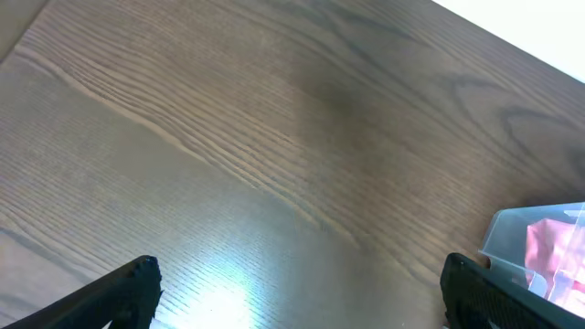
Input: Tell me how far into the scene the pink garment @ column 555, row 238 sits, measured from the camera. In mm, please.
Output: 318 millimetres
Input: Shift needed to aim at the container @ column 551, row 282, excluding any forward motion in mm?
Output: Right 270 millimetres and down 173 millimetres
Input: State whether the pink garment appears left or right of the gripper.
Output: Right
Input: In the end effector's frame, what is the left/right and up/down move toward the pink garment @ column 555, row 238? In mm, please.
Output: Right 285 millimetres and down 139 millimetres
